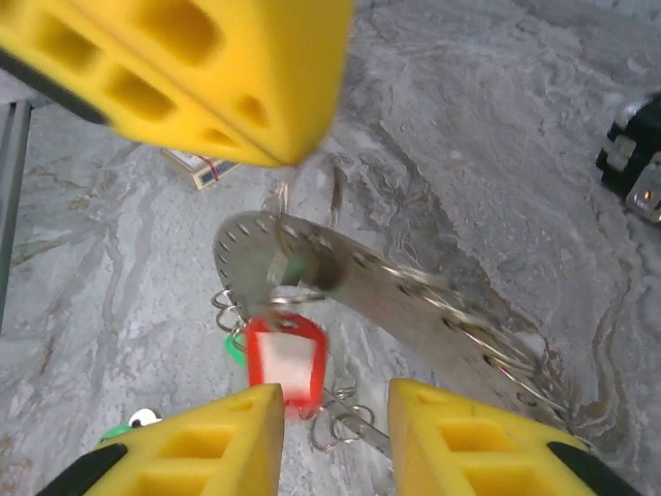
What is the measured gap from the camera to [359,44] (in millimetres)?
517

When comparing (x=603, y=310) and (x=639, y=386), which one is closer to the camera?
(x=639, y=386)

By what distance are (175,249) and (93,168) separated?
6.51 inches

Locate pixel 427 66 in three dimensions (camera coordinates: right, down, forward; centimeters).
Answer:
(10.8, -20.6, 45.5)

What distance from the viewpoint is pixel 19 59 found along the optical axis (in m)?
0.06

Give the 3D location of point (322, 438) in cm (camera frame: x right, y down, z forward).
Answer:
(-0.5, 9.6, 20.3)

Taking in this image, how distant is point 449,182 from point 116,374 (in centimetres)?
26.9

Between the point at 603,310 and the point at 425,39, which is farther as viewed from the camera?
the point at 425,39

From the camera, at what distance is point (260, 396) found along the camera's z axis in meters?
0.08

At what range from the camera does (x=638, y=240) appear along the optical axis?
261 millimetres

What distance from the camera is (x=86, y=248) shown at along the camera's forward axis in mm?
317

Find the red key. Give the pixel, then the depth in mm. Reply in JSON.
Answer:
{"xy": [284, 362], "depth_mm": 116}

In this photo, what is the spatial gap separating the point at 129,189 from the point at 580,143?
0.39 meters

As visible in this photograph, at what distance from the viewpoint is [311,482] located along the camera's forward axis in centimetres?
19.0

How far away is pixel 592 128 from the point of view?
34.6 cm

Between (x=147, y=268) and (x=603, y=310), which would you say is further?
(x=147, y=268)

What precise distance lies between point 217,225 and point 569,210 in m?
0.26

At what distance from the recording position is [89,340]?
25.8 centimetres
